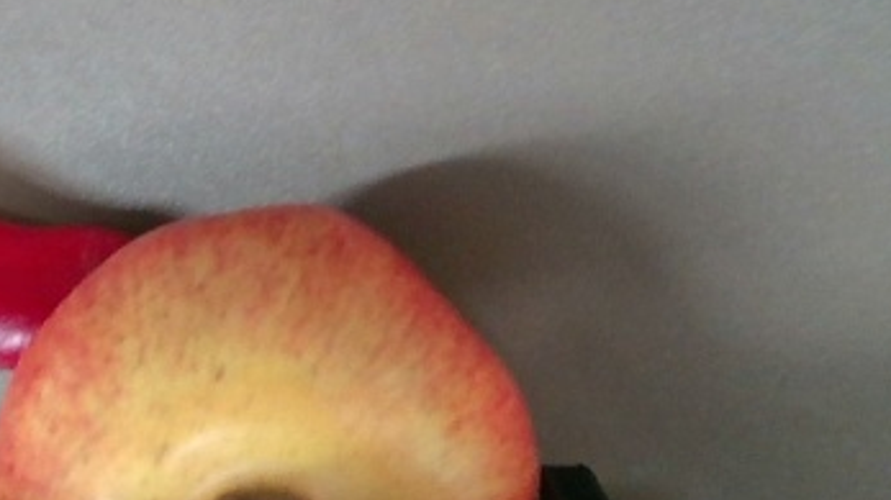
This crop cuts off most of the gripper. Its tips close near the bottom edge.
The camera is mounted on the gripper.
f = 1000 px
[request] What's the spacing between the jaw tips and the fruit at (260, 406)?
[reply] 5.7 centimetres away.
